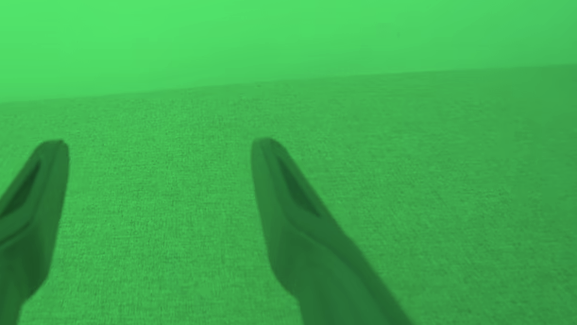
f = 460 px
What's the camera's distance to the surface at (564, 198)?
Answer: Depth: 30.2 centimetres.
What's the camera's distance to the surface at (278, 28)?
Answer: The depth is 61.2 centimetres.
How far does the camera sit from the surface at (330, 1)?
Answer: I'd estimate 60.5 centimetres.
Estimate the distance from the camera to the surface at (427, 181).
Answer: 31.1 centimetres from the camera.
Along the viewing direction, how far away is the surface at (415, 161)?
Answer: Depth: 32.9 centimetres.
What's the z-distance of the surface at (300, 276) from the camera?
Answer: It's about 8.1 centimetres away.
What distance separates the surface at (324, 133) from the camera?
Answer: Roughly 35.7 centimetres from the viewpoint.
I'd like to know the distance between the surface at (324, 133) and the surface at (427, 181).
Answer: They're about 8.1 centimetres apart.
